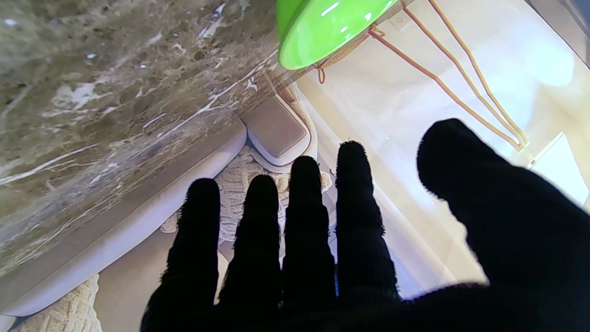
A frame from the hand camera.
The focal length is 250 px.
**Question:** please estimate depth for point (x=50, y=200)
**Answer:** I'd estimate 10.9 in.

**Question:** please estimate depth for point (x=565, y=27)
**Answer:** I'd estimate 25.5 in.

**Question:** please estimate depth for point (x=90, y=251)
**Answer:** I'd estimate 18.0 in.

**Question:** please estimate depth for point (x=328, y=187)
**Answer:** I'd estimate 18.8 in.

